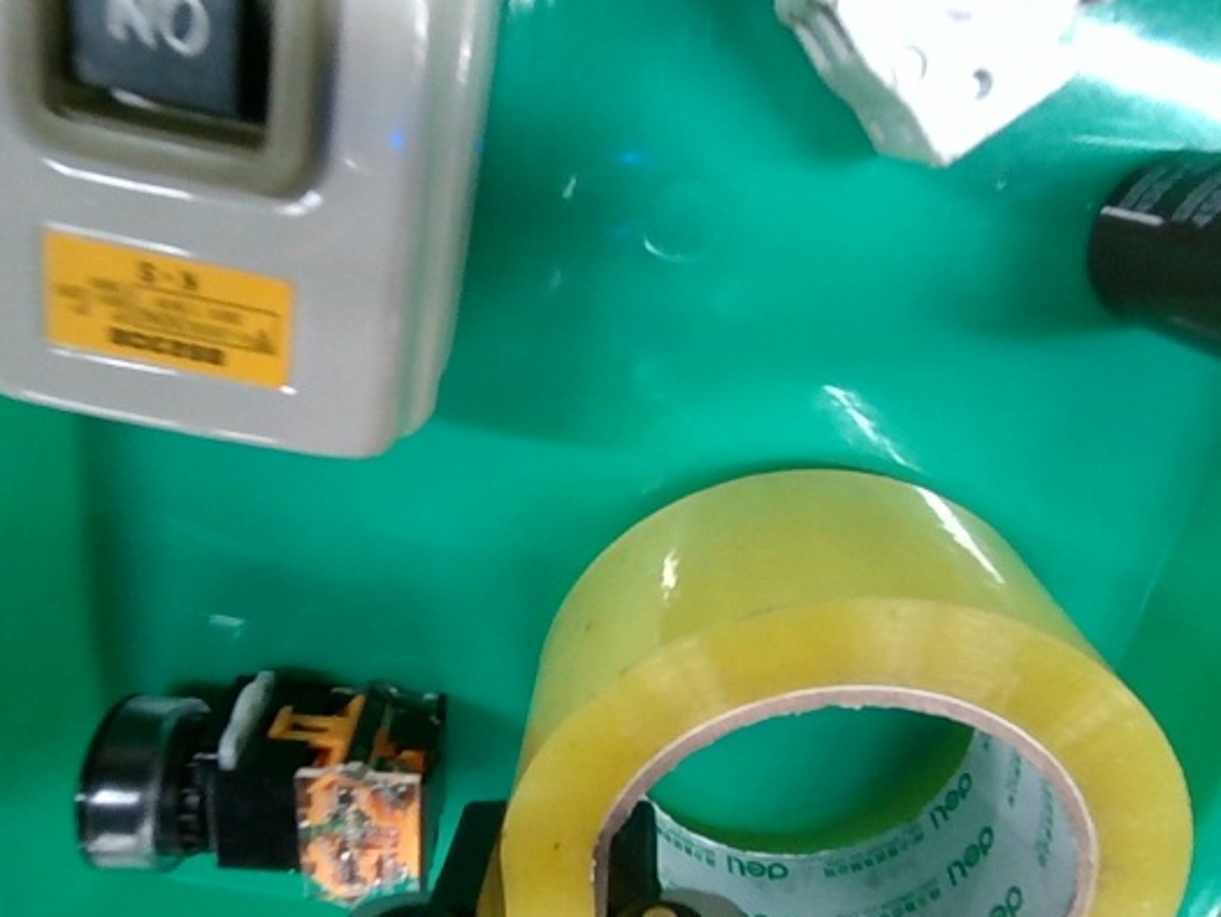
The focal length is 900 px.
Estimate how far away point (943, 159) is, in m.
0.118
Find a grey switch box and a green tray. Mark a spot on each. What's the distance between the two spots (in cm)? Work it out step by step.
Grey switch box: pixel (168, 22), depth ~ 9.7 cm
Green tray: pixel (713, 293), depth ~ 16.0 cm
Difference in the image plane ~ 6.8 cm
Depth difference = 16.0 - 9.7 = 6.3 cm
Total distance = sqrt(difference in the image plane**2 + depth difference**2) = sqrt(6.8**2 + 6.3**2) = 9.3 cm
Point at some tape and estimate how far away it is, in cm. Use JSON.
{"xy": [781, 595], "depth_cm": 12.5}
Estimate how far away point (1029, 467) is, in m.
0.171
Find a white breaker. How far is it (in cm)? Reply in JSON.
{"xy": [941, 40], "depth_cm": 11.2}
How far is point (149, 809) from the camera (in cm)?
17.0
